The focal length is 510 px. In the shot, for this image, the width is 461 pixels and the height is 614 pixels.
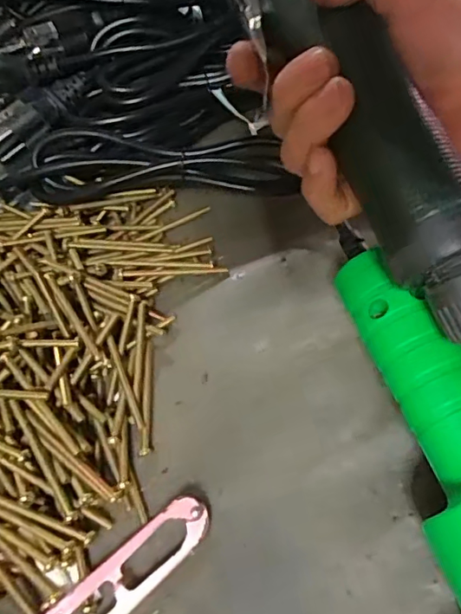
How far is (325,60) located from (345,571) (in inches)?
7.43

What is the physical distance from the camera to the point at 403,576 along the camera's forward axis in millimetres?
192

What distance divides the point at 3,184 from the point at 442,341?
0.845ft

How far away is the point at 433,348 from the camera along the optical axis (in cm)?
18.4

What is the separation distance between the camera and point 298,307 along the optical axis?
260 millimetres

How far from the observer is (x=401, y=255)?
168mm

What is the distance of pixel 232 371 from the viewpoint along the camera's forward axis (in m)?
0.250

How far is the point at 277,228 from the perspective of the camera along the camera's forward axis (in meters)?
0.285

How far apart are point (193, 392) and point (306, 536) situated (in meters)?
0.081

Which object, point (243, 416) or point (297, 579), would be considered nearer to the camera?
point (297, 579)

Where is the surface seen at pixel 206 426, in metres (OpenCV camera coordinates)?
(-0.009, 0.053, 0.240)

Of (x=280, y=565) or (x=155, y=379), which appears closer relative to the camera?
(x=280, y=565)

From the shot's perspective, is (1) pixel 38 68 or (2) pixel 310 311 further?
(1) pixel 38 68

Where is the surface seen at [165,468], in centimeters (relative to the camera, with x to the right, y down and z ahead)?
(-2.6, 7.0, 23.5)

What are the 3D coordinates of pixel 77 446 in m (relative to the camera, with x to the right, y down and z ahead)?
(-0.063, 0.058, 0.230)

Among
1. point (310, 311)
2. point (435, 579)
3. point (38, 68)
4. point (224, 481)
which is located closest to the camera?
point (435, 579)

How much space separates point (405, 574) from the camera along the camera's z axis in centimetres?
19.2

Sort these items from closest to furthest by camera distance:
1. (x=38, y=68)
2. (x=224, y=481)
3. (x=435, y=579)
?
(x=435, y=579) < (x=224, y=481) < (x=38, y=68)

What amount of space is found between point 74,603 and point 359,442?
0.408 ft

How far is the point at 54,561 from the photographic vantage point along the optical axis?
0.711 ft

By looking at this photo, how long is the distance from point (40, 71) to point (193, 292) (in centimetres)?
18.4

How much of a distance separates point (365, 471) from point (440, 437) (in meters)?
0.048

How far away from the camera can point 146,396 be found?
0.825 feet
